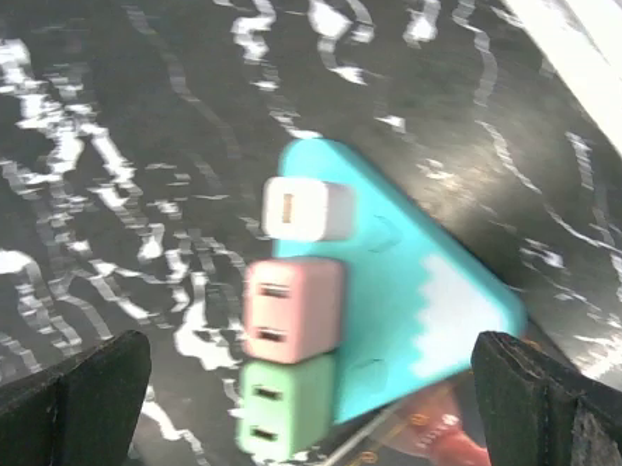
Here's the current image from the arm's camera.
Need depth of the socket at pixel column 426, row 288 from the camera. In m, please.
The camera is 0.236 m from the socket at pixel column 426, row 288.
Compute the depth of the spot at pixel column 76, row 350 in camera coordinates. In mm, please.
Its depth is about 344 mm.
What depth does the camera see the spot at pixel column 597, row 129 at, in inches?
10.2 in.
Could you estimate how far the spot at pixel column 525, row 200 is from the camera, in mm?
Close to 268 mm.
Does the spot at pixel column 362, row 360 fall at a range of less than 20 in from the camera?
Yep.
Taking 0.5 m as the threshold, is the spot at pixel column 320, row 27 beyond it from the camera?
Nope.
